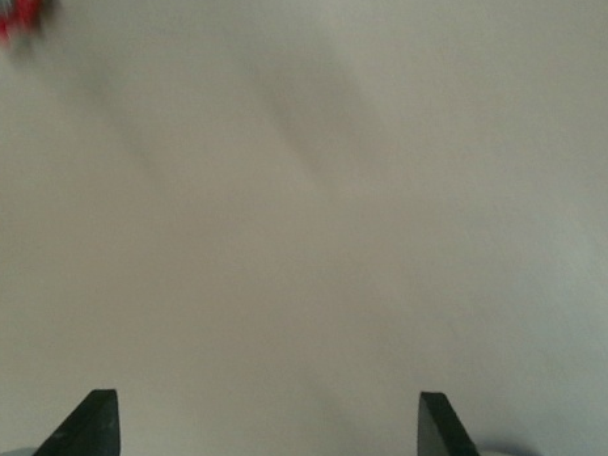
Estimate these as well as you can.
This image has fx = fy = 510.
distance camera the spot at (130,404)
Its depth is about 34.6 centimeters.
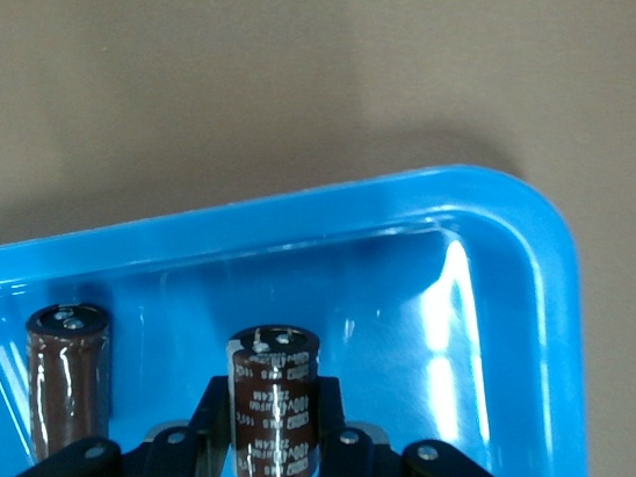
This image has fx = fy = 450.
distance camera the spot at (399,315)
Its depth is about 17.2 centimeters.
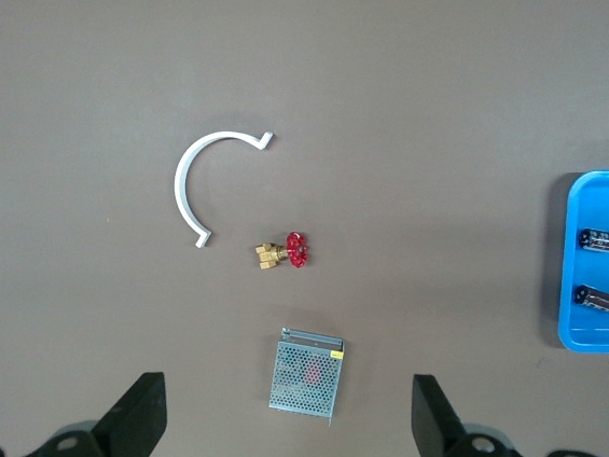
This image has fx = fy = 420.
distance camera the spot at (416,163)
Its depth is about 60.8 centimeters.
